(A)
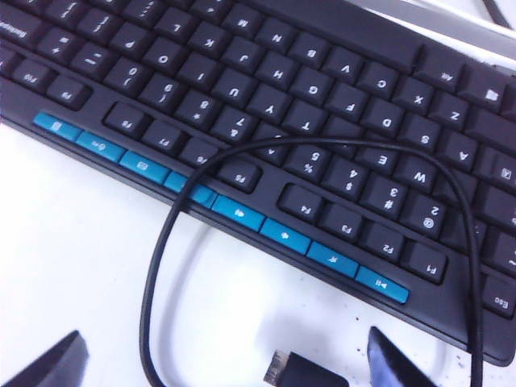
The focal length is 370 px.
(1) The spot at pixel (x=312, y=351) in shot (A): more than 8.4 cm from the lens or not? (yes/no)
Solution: yes
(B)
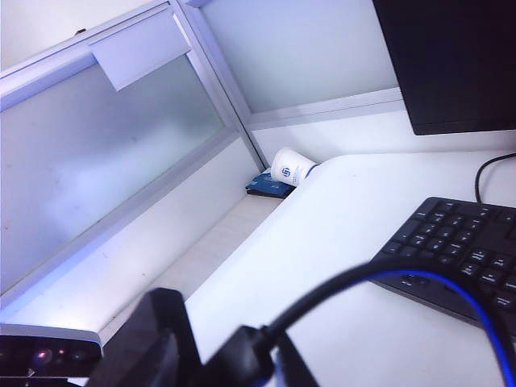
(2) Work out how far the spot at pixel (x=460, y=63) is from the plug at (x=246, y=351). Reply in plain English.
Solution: Just about 38.0 cm.
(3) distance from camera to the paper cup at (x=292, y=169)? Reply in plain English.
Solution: Estimated at 72.3 cm.
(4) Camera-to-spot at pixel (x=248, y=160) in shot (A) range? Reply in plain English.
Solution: Roughly 16.6 cm from the viewpoint.
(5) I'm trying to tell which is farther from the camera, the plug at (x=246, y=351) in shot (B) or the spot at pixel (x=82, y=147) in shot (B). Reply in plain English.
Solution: That's the spot at pixel (x=82, y=147) in shot (B).
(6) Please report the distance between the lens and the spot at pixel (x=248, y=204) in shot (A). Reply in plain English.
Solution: Around 15.9 cm.
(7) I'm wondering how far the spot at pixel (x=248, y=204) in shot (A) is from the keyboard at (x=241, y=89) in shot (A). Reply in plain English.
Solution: Straight line: 5.8 cm.
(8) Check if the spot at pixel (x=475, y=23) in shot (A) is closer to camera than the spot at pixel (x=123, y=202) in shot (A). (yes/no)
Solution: no
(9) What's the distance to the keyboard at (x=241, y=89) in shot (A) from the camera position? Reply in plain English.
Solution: Looks like 17.7 cm.
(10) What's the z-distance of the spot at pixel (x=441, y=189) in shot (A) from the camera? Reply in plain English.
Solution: Its depth is about 16.7 cm.
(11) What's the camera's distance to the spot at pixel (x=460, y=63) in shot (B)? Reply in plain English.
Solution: That's 36.8 cm.
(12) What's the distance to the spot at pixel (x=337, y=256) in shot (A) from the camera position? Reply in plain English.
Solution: 15.5 cm.
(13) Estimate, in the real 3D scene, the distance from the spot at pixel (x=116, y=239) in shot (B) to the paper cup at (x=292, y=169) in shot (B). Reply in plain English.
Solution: Close to 35.8 cm.
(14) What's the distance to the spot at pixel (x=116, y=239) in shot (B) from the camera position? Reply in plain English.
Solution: Roughly 68.3 cm.
